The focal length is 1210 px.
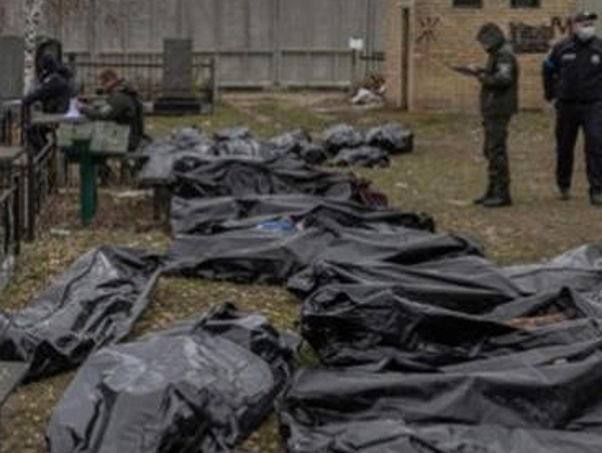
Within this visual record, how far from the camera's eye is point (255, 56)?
33.7 meters

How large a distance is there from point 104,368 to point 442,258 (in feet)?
11.2

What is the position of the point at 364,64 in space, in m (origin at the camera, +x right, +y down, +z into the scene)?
(1.72, -4.37, 32.69)

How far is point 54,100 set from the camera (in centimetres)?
1512

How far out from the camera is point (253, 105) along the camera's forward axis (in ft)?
90.4

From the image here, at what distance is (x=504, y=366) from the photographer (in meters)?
5.91

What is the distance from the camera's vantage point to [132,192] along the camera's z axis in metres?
13.3

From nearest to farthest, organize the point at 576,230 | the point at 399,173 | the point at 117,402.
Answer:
the point at 117,402
the point at 576,230
the point at 399,173

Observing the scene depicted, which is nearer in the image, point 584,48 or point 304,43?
point 584,48

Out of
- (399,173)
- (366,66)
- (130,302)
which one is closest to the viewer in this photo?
(130,302)

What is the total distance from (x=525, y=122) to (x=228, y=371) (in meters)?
15.9

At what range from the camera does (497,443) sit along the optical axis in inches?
205

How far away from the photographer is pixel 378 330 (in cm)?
643

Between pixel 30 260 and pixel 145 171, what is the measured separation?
2520mm

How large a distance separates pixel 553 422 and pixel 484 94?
6.92 meters

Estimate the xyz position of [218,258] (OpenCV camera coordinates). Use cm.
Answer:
(-61, 24, 900)

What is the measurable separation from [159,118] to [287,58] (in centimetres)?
1049

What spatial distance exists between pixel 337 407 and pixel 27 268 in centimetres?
435

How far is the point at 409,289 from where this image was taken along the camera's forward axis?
22.9 ft

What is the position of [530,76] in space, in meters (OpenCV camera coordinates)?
(4.10, -2.70, 21.90)

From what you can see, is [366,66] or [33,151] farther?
[366,66]

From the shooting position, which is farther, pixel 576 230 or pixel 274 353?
pixel 576 230

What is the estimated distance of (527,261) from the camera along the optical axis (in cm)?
963
